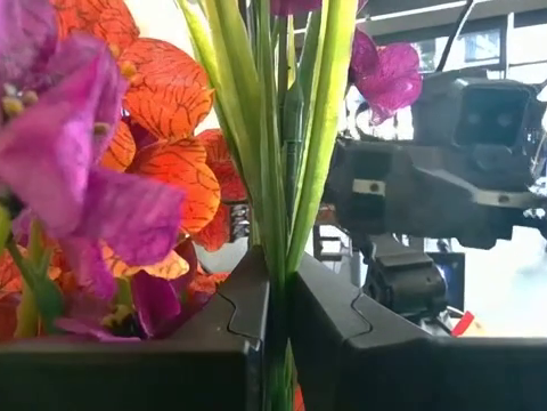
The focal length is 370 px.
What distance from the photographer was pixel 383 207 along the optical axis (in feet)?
0.841

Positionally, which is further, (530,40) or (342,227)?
(530,40)

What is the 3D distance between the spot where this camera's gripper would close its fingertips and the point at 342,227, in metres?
0.177

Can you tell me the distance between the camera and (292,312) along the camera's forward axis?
0.297 ft

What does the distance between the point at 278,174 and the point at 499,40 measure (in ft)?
15.390

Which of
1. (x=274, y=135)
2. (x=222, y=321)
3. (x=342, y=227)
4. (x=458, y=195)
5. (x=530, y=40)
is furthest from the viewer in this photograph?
(x=530, y=40)

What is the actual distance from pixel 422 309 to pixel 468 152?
0.223 m

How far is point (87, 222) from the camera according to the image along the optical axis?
0.240 ft

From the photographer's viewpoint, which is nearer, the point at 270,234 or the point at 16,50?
the point at 16,50

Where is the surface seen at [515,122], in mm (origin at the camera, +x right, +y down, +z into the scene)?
(164, -56, 259)

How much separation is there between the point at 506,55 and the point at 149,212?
4675mm

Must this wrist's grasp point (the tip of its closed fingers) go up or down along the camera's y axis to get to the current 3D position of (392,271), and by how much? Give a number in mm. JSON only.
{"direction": "down", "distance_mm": 56}

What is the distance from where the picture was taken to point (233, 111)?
10.1cm

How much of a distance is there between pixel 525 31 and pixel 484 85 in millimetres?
4543

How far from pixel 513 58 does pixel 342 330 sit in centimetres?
466.9

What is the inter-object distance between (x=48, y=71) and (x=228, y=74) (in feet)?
0.146

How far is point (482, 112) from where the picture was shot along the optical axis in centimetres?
26.2

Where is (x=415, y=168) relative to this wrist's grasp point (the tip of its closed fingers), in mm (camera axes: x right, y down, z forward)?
(86, -41, 129)

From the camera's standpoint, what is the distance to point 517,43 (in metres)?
3.795

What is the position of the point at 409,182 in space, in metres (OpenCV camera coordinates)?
(0.087, -0.015, 0.242)

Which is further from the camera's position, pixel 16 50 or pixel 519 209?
pixel 519 209

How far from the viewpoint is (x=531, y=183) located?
249mm

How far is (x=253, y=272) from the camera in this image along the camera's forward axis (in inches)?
3.37

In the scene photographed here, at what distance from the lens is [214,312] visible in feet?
0.217

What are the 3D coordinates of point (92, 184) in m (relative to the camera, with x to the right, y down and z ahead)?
(-0.037, -0.004, 0.073)

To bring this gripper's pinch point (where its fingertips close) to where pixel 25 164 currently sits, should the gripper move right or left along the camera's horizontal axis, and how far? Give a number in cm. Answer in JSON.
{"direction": "left", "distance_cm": 5.2}

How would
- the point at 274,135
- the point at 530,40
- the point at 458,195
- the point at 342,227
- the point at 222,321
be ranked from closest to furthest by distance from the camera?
the point at 222,321 → the point at 274,135 → the point at 458,195 → the point at 342,227 → the point at 530,40
